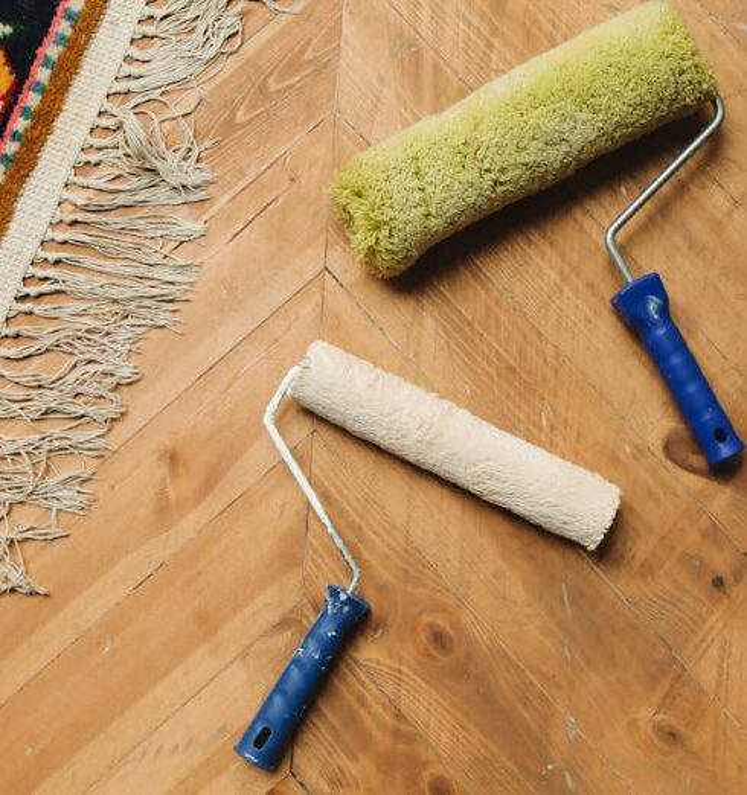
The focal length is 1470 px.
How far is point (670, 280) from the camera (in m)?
0.968
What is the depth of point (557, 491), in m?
0.925
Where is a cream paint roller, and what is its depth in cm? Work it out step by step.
Position in the image: (429, 451)
Edge pixels: (237, 750), (477, 418)
Size in pixels = sqrt((477 - 237)^2 + (750 - 418)^2) = 410 px
Actual size ≈ 26.0 cm
Depth = focal length * actual size / size in pixels = 1470 * 26.0 / 410 = 93.2 cm
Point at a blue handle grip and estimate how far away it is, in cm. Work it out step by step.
Position in the image: (301, 680)
Edge pixels: (252, 763), (351, 594)
Size in pixels = sqrt((351 - 252)^2 + (763 - 594)^2) = 196 px
Actual size ≈ 12.4 cm
Depth = focal length * actual size / size in pixels = 1470 * 12.4 / 196 = 93.0 cm
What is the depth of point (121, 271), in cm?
98.1
